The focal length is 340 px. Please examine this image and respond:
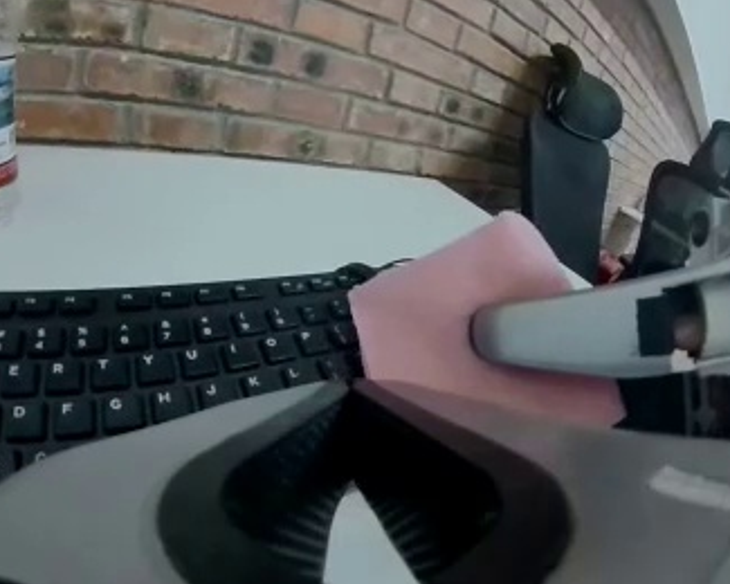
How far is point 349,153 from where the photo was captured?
1.693 feet

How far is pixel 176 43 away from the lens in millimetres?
292

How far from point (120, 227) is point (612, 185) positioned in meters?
1.643

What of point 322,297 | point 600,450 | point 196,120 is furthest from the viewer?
point 196,120

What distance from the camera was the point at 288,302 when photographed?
0.641 ft

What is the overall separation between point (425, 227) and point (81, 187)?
1.267 feet

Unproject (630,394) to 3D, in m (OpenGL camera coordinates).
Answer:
(0.106, -0.045, -0.122)

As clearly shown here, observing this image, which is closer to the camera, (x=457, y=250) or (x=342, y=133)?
(x=457, y=250)

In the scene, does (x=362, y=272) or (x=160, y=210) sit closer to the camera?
(x=362, y=272)

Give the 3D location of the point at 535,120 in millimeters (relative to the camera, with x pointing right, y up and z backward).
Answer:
(300, 283, -503)

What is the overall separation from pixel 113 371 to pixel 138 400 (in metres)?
0.017

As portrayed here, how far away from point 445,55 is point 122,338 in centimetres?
60.1

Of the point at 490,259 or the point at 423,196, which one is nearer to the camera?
the point at 490,259

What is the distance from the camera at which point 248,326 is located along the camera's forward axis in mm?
168

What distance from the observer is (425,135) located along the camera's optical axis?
571mm

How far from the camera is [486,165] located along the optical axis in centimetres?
70.8

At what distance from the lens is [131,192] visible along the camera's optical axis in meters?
0.274

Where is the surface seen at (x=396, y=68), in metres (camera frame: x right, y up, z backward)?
(0.054, 0.346, -0.456)

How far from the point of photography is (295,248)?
29.2cm

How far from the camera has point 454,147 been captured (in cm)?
62.7

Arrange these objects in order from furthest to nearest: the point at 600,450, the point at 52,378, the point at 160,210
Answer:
the point at 160,210 > the point at 52,378 > the point at 600,450

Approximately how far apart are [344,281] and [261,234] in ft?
0.374

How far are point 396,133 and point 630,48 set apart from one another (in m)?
0.961
